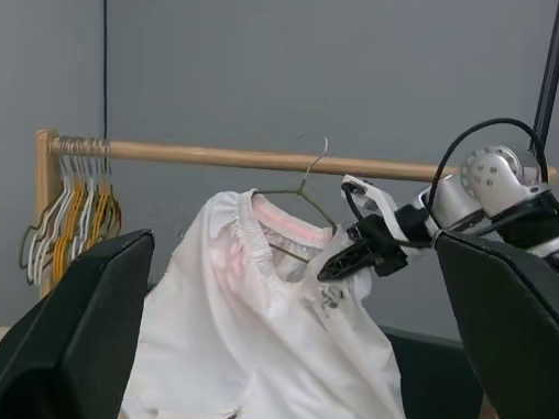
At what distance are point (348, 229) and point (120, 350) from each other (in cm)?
43.8

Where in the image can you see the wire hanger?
(288,191)

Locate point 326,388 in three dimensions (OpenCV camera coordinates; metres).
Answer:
(0.055, 0.215, 0.516)

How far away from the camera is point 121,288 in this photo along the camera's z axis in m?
0.079

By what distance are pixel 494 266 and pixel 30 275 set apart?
63.8 cm

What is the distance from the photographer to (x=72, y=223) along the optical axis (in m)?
0.607

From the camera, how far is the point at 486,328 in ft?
0.279

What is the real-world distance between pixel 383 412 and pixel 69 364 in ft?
1.696

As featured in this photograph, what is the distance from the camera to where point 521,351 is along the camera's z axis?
75mm

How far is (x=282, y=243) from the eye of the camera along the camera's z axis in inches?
21.83

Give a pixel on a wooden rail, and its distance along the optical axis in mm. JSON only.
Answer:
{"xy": [230, 158], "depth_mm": 621}

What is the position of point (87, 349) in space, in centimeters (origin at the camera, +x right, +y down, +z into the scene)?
(-3.0, 2.2, 6.5)

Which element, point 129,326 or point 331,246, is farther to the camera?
point 331,246

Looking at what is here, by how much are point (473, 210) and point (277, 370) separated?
290mm

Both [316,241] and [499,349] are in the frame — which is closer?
[499,349]

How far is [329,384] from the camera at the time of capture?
51.4 cm

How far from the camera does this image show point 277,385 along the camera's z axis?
521 mm

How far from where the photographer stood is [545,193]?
14.99 inches

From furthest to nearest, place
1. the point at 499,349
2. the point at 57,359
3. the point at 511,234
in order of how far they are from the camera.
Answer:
1. the point at 511,234
2. the point at 499,349
3. the point at 57,359
